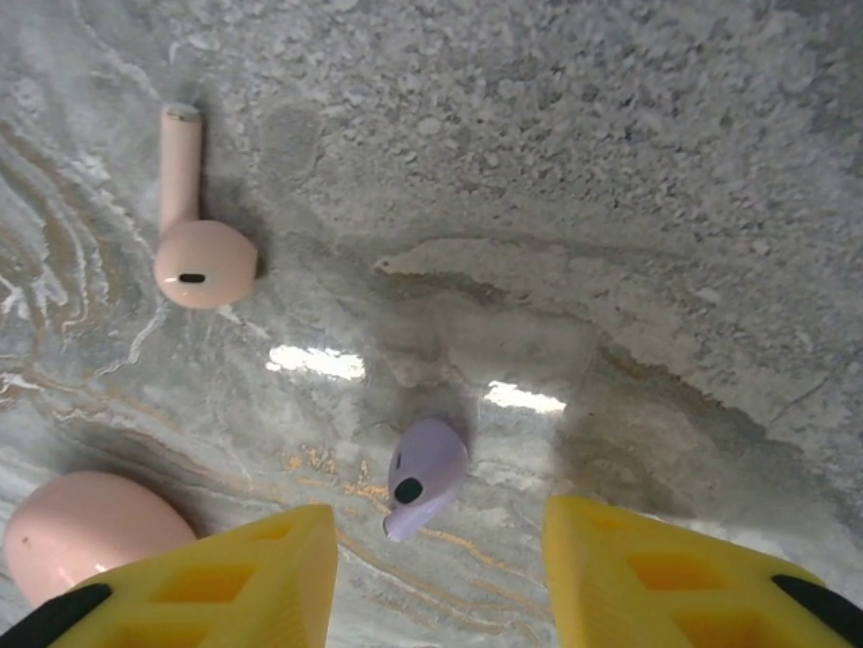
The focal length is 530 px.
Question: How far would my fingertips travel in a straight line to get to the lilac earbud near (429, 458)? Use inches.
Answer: About 0.5 in

